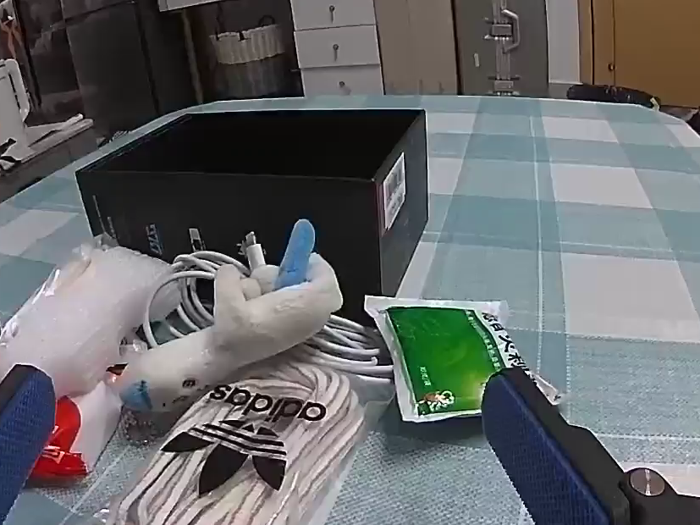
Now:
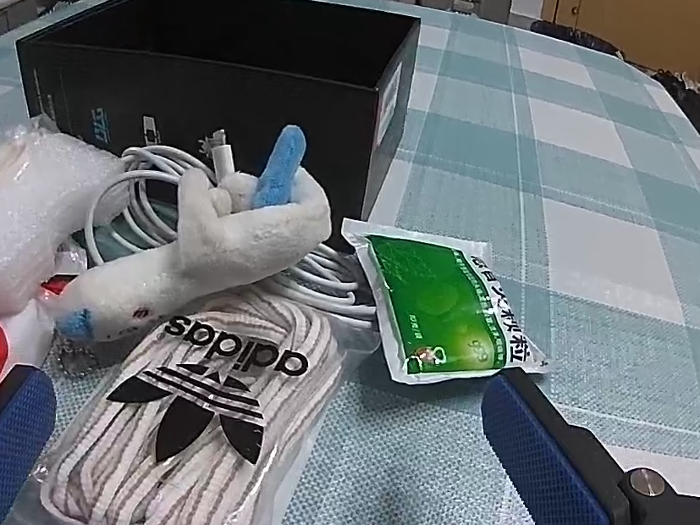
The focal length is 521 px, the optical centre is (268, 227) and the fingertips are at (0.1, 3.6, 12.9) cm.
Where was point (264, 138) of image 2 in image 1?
[284, 233]
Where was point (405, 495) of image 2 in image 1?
[426, 521]
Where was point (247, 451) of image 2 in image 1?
[274, 481]
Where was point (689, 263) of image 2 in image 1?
out of view
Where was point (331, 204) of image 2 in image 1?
[339, 279]
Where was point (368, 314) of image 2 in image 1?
[386, 372]
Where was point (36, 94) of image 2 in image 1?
[97, 217]
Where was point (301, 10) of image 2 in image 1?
[318, 120]
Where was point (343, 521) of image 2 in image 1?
out of view
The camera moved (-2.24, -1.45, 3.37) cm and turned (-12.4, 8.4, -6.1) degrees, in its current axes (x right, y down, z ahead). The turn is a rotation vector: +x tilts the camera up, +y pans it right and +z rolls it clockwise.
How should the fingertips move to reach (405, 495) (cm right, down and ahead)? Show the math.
Same point in image 1: (426, 521)
Lens distortion: too large to triangulate
Estimated depth ≈ 14.4 cm
Right of the camera ≈ 4.3 cm
Down from the camera ≈ 8.4 cm
From the fingertips = (right, down, depth) - fingertips = (4.3, 8.4, 14.4) - (0.1, 3.6, 12.9) = (4.2, 4.8, 1.5) cm
Would the fingertips close on that exact spot? no
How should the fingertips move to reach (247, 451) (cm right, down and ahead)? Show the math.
Same point in image 1: (274, 481)
Lens distortion: too large to triangulate
Estimated depth ≈ 12.6 cm
Right of the camera ≈ -0.6 cm
Down from the camera ≈ 5.8 cm
From the fingertips = (right, down, depth) - fingertips = (-0.6, 5.8, 12.6) - (0.1, 3.6, 12.9) = (-0.7, 2.2, -0.3) cm
Would the fingertips close on that exact spot? no
